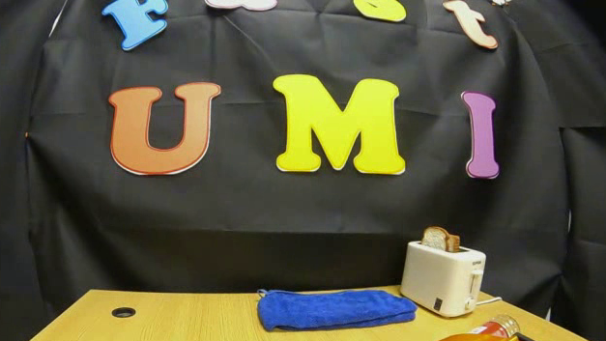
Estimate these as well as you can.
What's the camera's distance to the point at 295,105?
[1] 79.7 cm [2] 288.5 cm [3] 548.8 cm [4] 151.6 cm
[1]
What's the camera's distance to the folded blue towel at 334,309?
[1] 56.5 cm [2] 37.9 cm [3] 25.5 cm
[1]
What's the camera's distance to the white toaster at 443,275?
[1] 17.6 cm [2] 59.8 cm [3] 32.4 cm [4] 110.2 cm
[2]
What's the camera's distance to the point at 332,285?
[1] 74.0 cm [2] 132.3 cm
[1]
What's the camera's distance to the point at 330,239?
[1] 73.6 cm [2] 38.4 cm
[1]
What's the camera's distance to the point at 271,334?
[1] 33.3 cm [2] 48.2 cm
[2]
